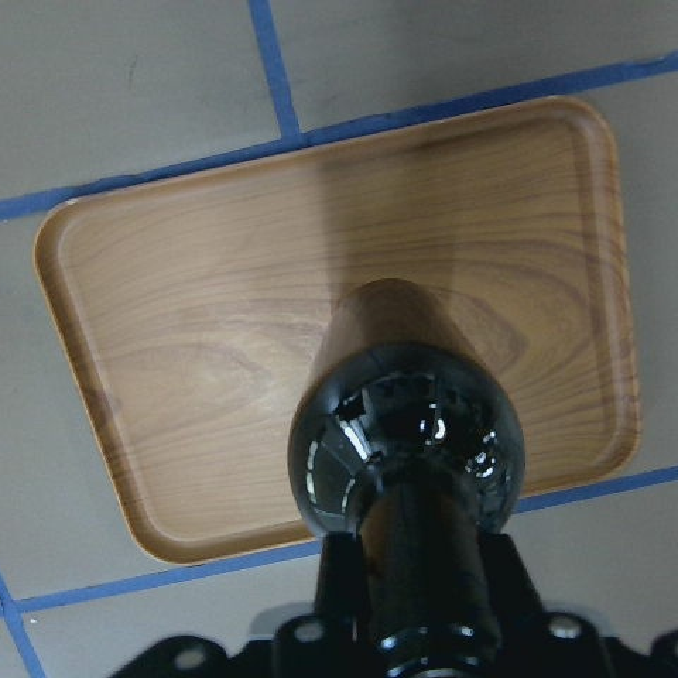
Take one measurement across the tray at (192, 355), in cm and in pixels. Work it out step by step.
Actual span ≈ 31.6 cm
Edges: (81, 393), (628, 278)
Span in the image = √((628 - 81)² + (393 - 278)²) = 559 px
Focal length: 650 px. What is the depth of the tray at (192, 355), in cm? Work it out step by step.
Distance from the camera = focal length × actual span / span in the image = 650 × 31.6 / 559 = 36.7 cm
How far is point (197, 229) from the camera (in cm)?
35.0
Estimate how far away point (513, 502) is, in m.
0.20
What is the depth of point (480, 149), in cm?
34.4
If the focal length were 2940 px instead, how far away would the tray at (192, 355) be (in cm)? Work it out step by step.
Distance from the camera = focal length × actual span / span in the image = 2940 × 31.6 / 559 = 166.2 cm
